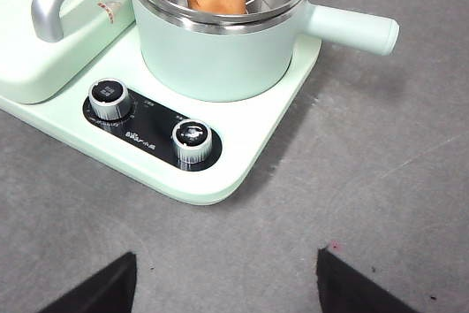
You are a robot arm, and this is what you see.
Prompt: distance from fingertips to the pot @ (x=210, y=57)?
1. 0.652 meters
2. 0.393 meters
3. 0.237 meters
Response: 3. 0.237 meters

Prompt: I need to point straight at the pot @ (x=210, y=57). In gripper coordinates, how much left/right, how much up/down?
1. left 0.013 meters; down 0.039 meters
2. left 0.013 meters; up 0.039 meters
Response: 2. left 0.013 meters; up 0.039 meters

